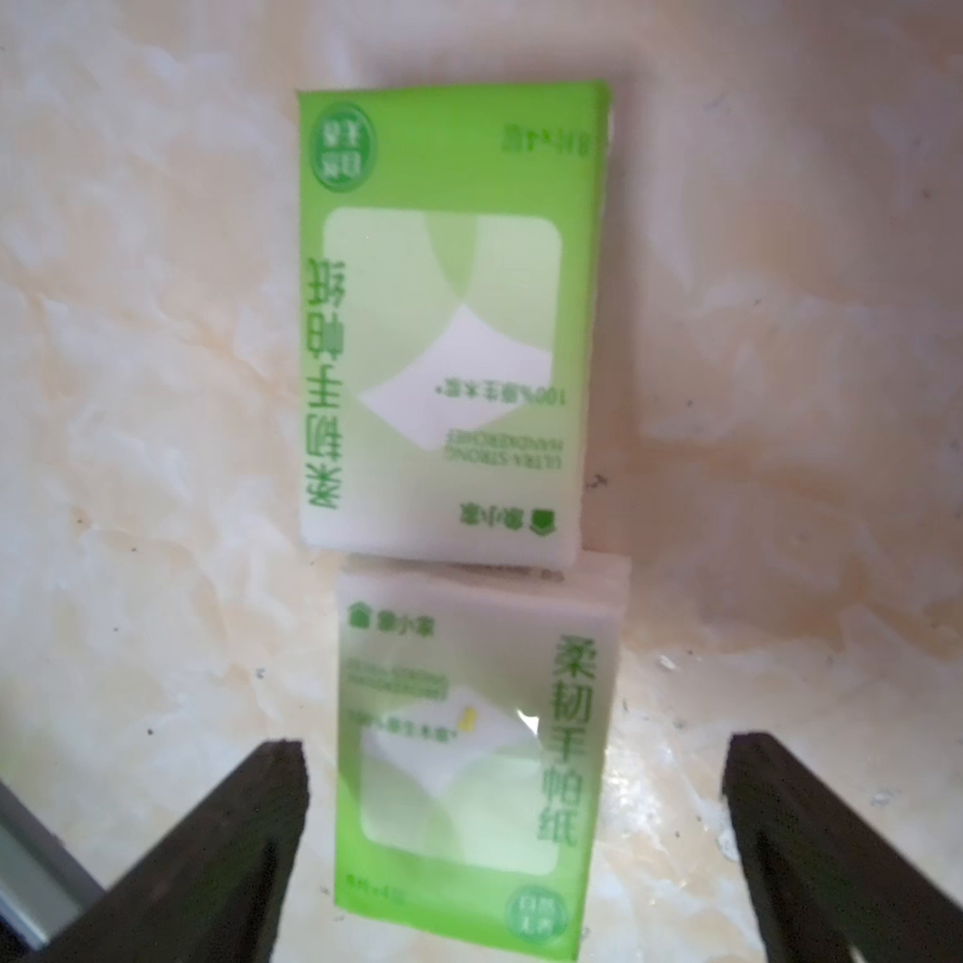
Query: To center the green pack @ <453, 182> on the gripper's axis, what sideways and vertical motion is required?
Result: 9 millimetres to the left, 88 millimetres up
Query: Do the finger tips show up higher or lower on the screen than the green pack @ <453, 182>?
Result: lower
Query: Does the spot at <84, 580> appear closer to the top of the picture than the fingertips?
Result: yes
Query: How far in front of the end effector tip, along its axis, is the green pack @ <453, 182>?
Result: 32 millimetres
